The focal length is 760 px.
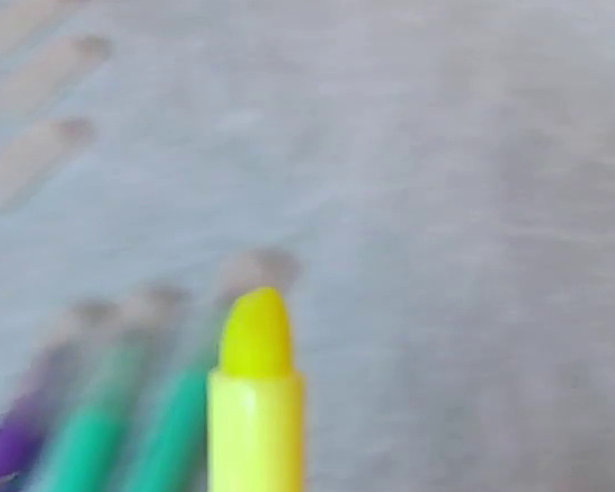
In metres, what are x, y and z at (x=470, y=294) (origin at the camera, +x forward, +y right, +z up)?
(0.210, 0.046, -0.013)

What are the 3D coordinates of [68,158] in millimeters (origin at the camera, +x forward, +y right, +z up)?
(245, -79, 31)

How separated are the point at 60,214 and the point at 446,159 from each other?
123mm

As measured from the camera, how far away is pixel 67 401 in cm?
20.3

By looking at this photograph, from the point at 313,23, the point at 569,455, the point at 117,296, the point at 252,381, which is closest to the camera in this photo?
the point at 252,381

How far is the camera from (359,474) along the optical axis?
0.617 ft

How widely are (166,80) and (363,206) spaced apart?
0.282 ft

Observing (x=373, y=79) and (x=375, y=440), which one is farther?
(x=373, y=79)

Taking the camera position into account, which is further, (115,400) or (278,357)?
(115,400)

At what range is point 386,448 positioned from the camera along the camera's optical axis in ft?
0.626

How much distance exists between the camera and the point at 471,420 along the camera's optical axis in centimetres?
19.3

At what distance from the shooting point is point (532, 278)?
21.1 centimetres

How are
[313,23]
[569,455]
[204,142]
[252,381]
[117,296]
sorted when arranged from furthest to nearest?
1. [313,23]
2. [204,142]
3. [117,296]
4. [569,455]
5. [252,381]

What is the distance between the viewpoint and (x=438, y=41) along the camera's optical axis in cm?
25.7

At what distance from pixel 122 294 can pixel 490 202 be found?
113 mm

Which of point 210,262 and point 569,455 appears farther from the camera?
point 210,262

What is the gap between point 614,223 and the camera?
21.8cm

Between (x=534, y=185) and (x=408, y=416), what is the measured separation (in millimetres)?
83

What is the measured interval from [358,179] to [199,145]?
5.2 cm

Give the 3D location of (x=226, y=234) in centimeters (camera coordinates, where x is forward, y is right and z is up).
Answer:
(22.5, -2.4, 0.3)

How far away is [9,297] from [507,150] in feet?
0.531

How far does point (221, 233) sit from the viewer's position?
225mm

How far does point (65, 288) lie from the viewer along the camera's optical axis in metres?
0.221
